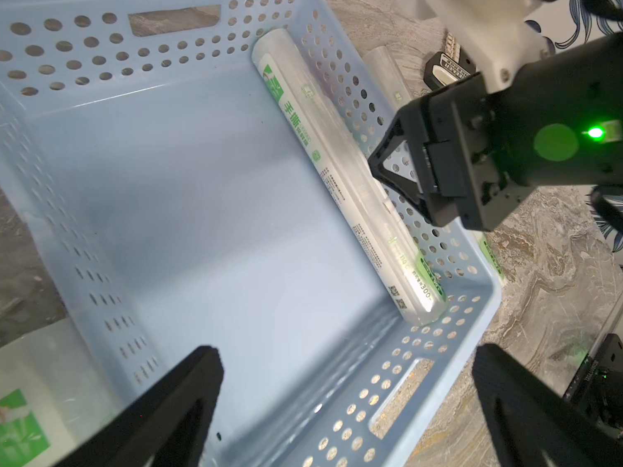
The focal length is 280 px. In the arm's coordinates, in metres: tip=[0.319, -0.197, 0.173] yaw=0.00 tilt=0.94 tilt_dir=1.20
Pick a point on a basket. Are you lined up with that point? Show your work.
Basket: pixel (64, 57)
Where the gripper would land if it went straight down: (262, 341)
Offset right in the picture ~ -0.160 m
Offset up in the picture ~ 0.170 m
Picture right, in the arm's axes = (cos(yaw), sin(yaw)) = (cos(0.00), sin(0.00)) = (1.000, 0.000)
Picture up, in the arm's axes = (-sin(yaw), cos(yaw)) = (0.000, 1.000)
Move = offset right * picture right + offset up * picture up = -0.160 * (1.000, 0.000) + 0.170 * (0.000, 1.000) = (-0.160, 0.170) m
Target = tip + move = (0.319, -0.197) + (-0.160, 0.170) = (0.159, -0.027) m
Distance to move = sqrt((-0.160)**2 + 0.170**2) = 0.233 m
Lined up (within 0.02 m)? 0.233 >= 0.02, so no
